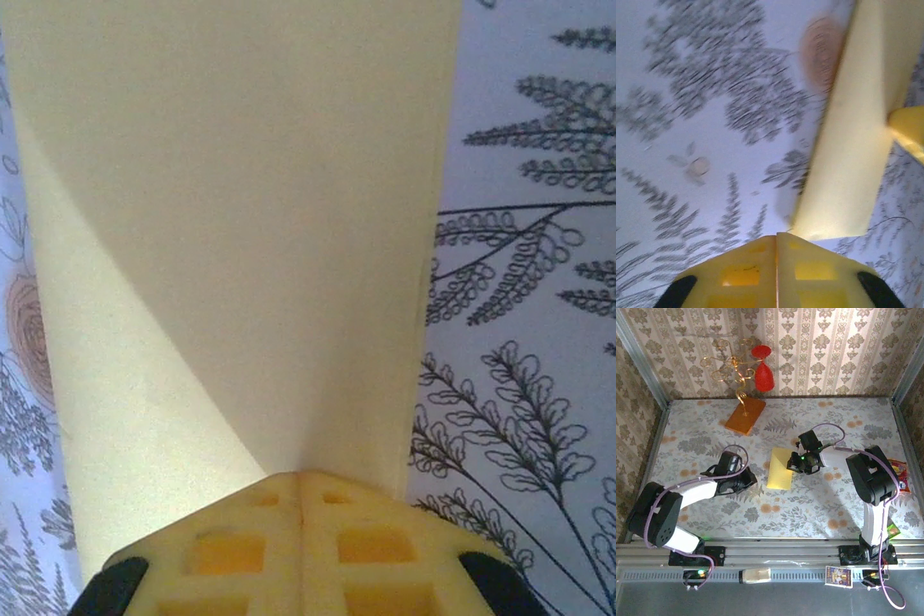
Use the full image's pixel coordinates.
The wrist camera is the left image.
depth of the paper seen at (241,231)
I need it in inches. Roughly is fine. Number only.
3
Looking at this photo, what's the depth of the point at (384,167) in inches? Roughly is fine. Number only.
3
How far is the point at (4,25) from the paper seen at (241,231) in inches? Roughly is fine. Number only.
3
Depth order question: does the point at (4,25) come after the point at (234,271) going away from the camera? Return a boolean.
True
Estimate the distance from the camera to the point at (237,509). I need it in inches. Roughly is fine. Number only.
3
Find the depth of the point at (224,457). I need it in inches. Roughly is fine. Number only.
4
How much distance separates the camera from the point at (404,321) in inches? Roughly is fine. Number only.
3
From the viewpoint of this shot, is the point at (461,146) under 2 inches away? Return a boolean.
False
